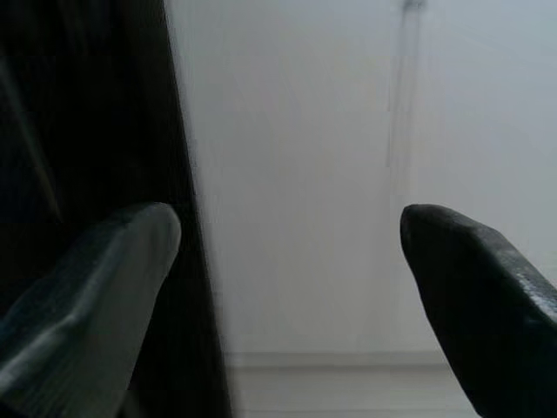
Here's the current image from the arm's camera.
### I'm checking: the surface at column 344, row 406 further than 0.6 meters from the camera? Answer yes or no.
yes

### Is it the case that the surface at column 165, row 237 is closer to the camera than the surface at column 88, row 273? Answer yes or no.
no

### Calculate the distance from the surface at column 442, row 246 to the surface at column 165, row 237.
approximately 0.068 meters

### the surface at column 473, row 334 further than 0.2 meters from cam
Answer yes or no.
no

